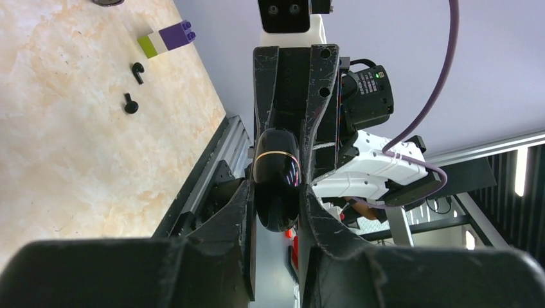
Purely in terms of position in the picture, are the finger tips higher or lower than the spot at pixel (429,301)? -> Higher
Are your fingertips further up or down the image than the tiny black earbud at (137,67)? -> Down
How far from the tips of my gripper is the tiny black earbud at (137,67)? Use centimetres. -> Approximately 36.0 cm
